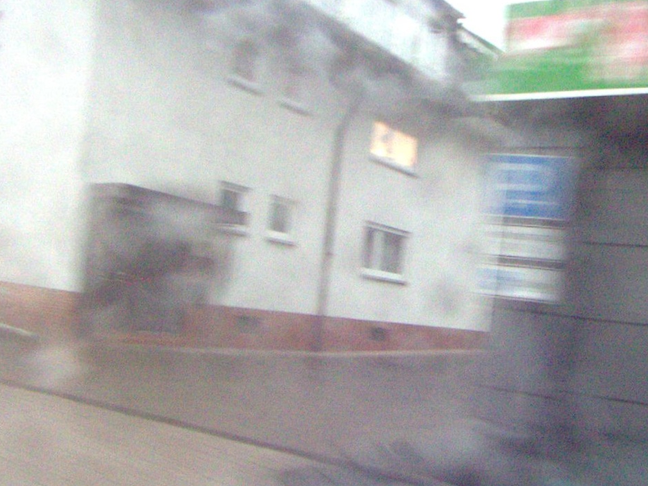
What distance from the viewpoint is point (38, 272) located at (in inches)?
488

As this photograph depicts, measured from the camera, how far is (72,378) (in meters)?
8.77

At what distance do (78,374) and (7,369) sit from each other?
0.86 metres

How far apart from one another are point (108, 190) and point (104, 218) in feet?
1.55

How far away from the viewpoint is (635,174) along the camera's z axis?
5.12 metres

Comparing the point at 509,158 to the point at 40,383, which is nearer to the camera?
the point at 509,158

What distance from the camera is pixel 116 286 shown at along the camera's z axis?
12.4 metres

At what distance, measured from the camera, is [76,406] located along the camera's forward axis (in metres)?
7.06

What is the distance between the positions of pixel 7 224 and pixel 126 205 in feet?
9.15

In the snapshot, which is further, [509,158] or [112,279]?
[112,279]

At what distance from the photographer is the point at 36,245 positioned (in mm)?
12557

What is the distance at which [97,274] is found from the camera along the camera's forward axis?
38.6 ft

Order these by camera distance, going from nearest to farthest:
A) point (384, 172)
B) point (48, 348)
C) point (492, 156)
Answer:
point (492, 156) → point (48, 348) → point (384, 172)

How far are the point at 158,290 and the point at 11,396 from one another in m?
5.70

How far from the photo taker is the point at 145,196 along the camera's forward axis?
11585 millimetres

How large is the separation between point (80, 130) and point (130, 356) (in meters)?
3.73

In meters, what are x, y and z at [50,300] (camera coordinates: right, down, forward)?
(-4.68, 0.96, 12.02)

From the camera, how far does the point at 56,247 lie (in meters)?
12.0

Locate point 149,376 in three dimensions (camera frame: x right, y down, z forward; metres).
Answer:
(-2.38, 1.76, 9.39)

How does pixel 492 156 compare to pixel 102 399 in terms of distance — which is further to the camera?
pixel 102 399

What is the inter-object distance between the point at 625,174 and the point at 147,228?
368 inches

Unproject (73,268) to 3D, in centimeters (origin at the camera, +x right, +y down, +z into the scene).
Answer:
(-413, 43, 1161)

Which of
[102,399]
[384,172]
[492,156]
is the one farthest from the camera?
[384,172]
